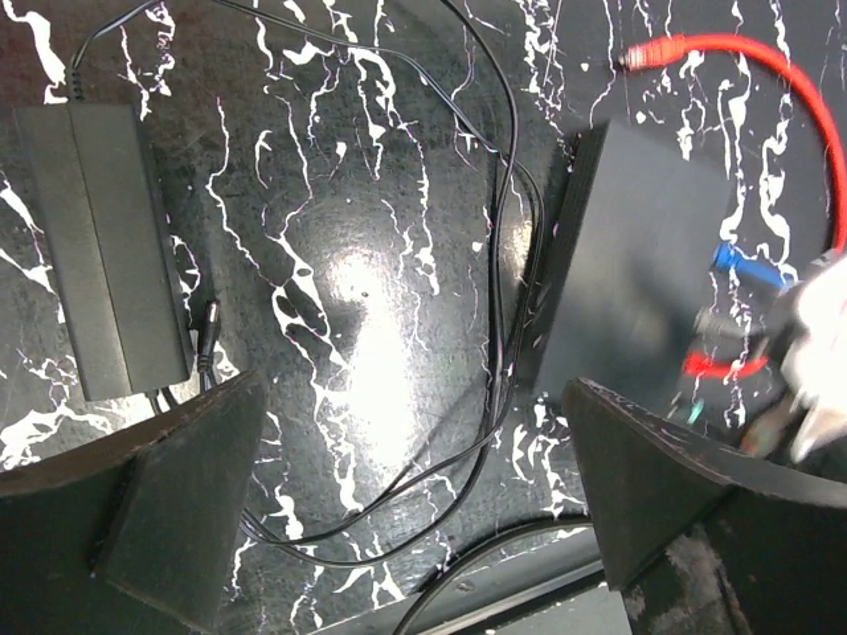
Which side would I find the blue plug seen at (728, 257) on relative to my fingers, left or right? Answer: Right, that's it.
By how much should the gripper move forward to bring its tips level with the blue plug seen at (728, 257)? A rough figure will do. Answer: 18 cm in the pointing direction.
